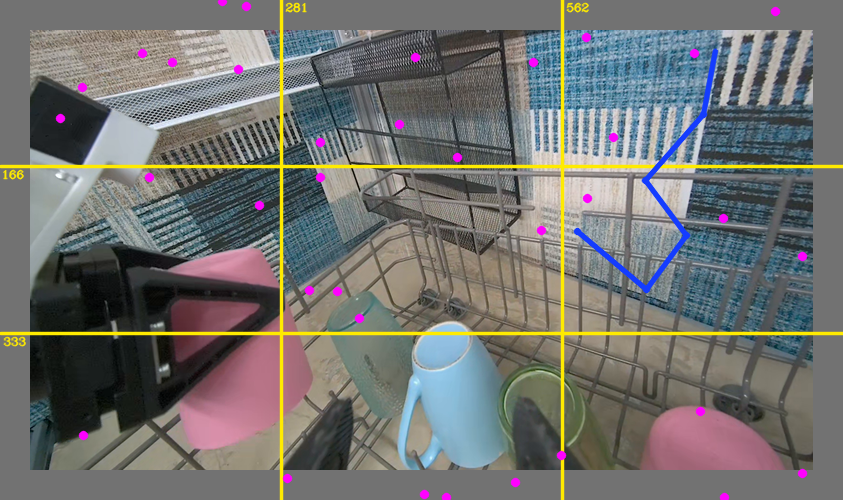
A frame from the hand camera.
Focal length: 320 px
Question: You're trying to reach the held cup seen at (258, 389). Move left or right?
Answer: left

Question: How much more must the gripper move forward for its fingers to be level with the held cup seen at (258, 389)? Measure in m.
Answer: 0.08m

